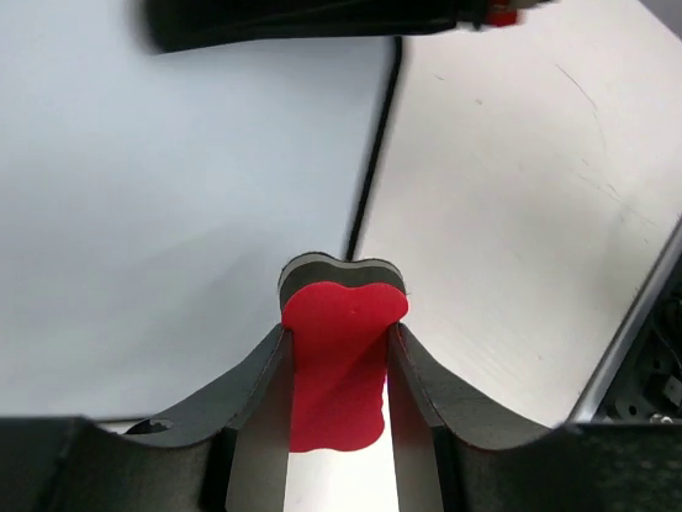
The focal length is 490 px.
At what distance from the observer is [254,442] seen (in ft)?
0.249

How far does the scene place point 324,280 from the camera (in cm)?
13.6

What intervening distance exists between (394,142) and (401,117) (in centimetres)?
2.1

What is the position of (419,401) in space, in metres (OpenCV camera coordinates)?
(0.014, 0.026, 0.085)

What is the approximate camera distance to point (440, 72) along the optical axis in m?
0.370

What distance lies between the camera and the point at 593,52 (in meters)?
0.420

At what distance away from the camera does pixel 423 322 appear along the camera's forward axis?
305 millimetres

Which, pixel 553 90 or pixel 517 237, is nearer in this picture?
pixel 517 237

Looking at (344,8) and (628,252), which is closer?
(344,8)

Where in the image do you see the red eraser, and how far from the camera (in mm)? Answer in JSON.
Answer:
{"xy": [334, 386], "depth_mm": 154}

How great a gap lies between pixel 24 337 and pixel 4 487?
0.254 m

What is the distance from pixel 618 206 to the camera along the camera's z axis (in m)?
0.377

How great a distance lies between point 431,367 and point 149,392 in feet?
0.637

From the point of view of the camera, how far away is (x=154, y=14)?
0.122 m

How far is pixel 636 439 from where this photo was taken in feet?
0.106

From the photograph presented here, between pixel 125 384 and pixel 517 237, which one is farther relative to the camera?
pixel 517 237

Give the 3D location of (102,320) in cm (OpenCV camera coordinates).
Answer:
(-12.5, 3.4, 25.2)

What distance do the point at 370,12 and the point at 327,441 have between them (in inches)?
5.16
